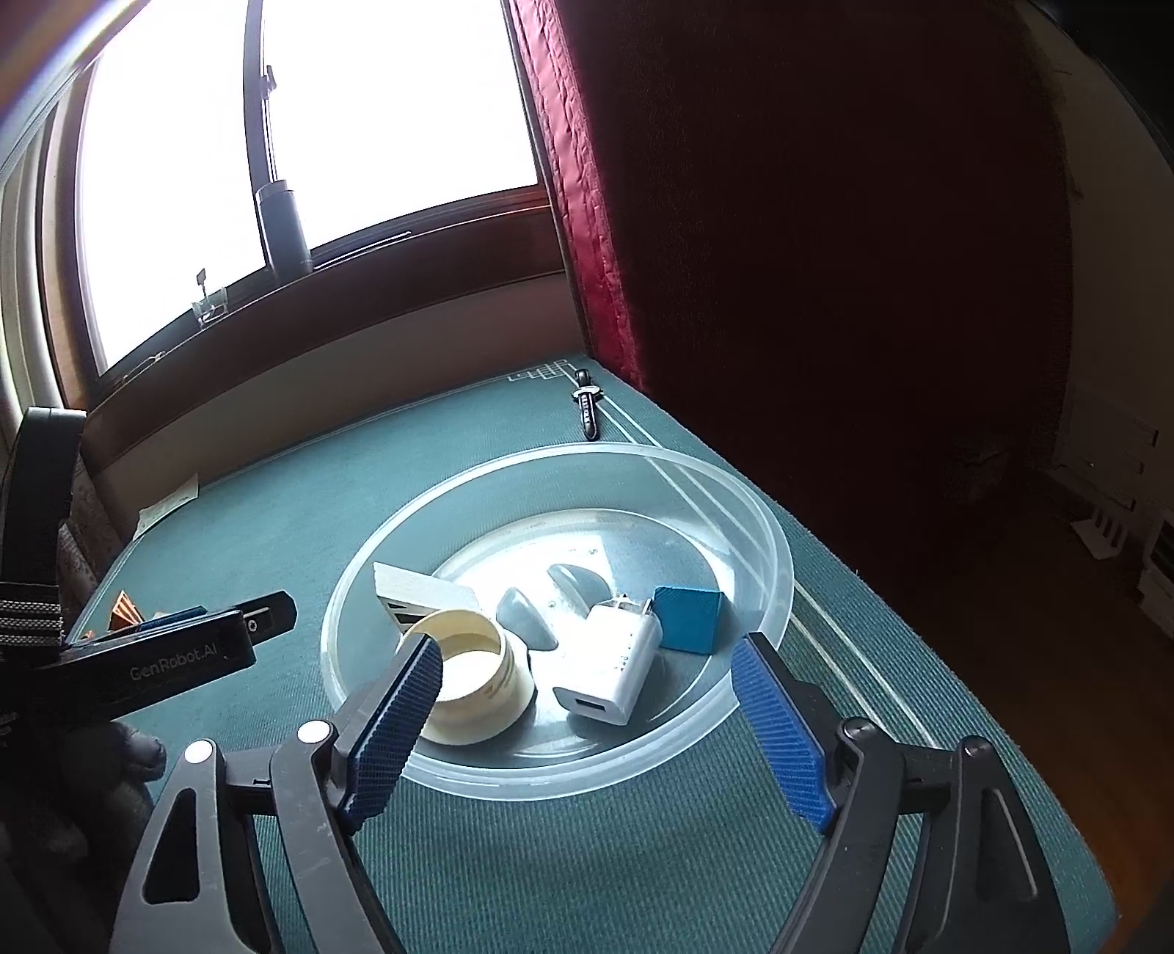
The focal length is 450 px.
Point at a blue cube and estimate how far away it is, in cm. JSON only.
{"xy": [688, 618], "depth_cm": 19.5}
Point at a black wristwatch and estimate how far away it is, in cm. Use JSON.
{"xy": [587, 410], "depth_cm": 41.1}
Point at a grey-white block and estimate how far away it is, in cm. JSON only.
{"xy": [412, 587], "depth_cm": 21.5}
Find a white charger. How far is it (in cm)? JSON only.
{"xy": [608, 660], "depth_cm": 17.0}
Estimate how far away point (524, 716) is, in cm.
18.0
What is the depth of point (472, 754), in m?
0.17
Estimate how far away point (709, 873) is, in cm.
11.3
